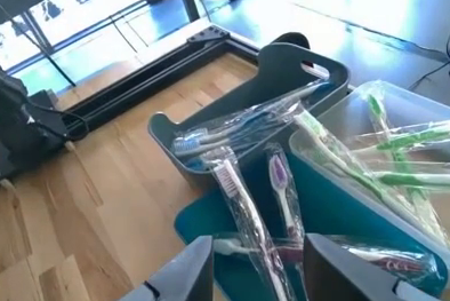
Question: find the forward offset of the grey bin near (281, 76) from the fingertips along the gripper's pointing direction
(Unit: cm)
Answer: 39.2 centimeters

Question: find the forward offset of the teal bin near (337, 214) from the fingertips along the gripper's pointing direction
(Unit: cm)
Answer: 17.9 centimeters

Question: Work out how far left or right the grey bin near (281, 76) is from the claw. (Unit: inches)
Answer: 2.2 inches to the right

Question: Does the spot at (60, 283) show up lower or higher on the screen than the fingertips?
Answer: Lower

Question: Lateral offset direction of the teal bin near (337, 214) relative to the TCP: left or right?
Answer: Right

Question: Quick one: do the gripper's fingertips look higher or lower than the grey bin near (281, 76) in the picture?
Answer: Lower

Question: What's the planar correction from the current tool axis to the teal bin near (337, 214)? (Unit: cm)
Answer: 7.8 centimeters to the right / 7.4 centimeters down

